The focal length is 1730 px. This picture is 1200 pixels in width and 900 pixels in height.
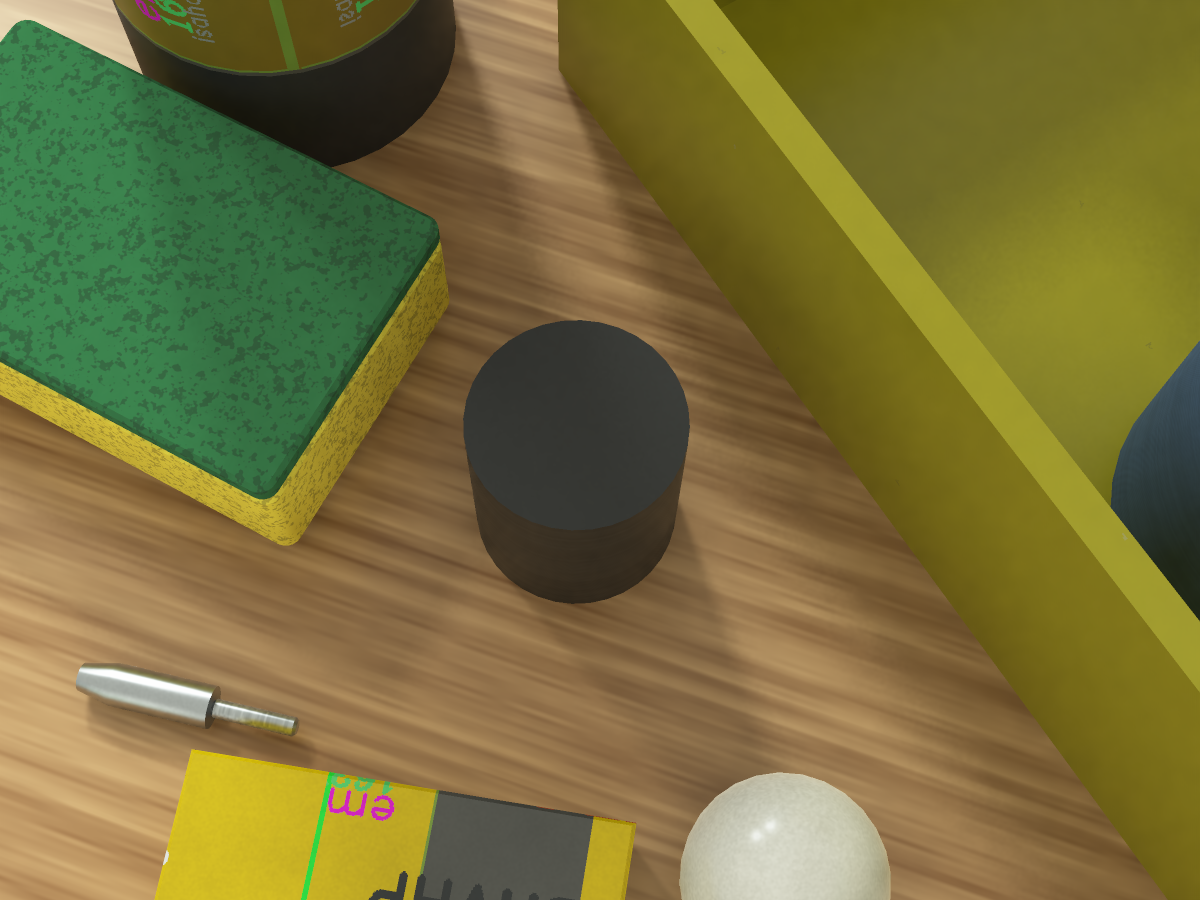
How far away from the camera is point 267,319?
1.152ft

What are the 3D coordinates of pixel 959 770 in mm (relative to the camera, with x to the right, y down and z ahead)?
(74, 66, 357)

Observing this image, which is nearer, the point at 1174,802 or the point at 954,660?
the point at 1174,802

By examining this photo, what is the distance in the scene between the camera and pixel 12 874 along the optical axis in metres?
0.346

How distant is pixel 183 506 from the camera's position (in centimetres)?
37.5

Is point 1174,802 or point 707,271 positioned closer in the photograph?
point 1174,802

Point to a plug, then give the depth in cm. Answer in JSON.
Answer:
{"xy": [173, 698], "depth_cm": 35.1}

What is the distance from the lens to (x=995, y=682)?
1.192 feet

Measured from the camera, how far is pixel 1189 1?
1.385ft

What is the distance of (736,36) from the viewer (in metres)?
0.332

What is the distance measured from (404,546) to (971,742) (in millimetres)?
126

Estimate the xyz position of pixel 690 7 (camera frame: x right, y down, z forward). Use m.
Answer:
(0.017, -0.085, 0.334)

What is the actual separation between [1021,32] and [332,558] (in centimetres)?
20.7

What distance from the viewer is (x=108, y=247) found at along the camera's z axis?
35.6cm

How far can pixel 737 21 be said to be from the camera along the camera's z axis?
0.418 meters

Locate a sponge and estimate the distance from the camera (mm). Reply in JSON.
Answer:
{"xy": [197, 286], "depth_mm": 353}

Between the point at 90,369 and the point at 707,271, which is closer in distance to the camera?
the point at 90,369

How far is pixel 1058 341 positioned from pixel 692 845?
146 millimetres

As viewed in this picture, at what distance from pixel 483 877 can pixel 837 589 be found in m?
0.101
